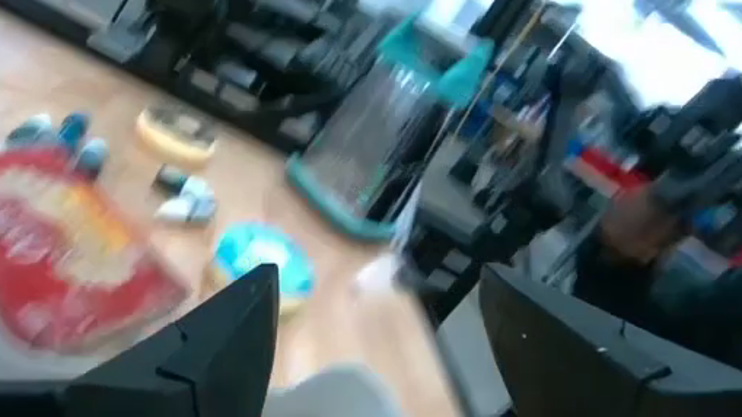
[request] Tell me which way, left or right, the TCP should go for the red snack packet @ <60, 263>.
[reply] Left.
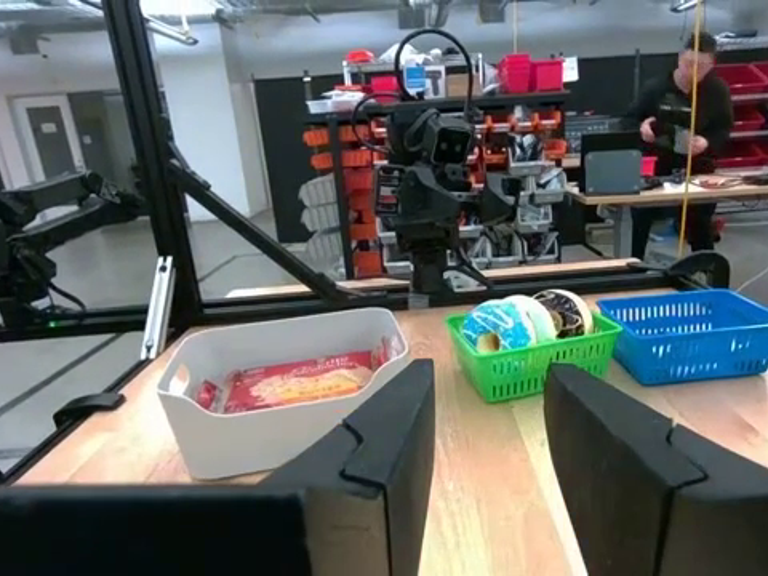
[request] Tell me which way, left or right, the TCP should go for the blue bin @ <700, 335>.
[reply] Right.
